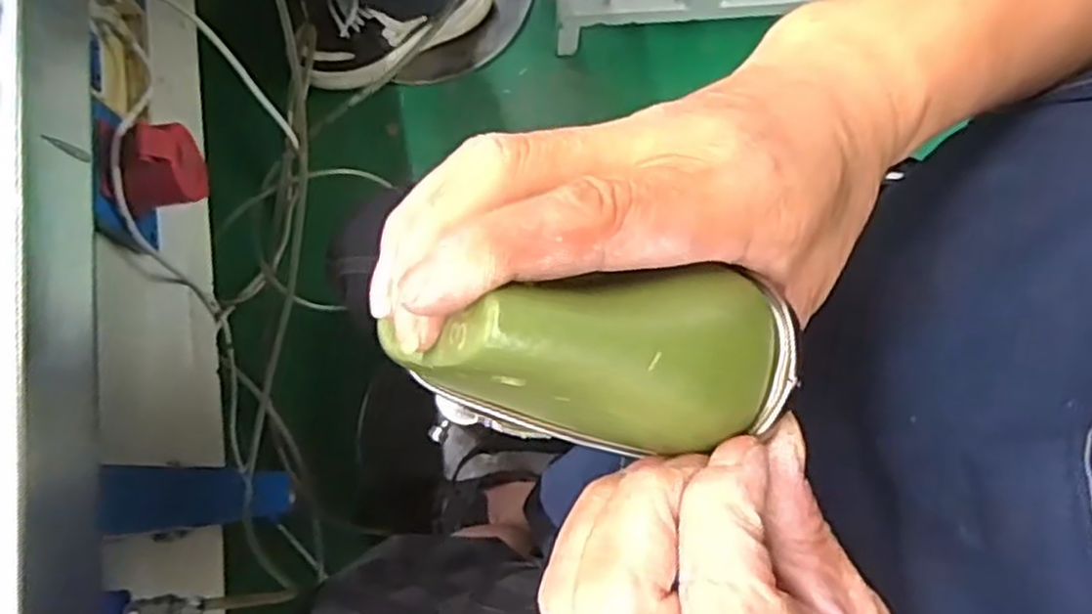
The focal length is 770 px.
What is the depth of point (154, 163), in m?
0.632
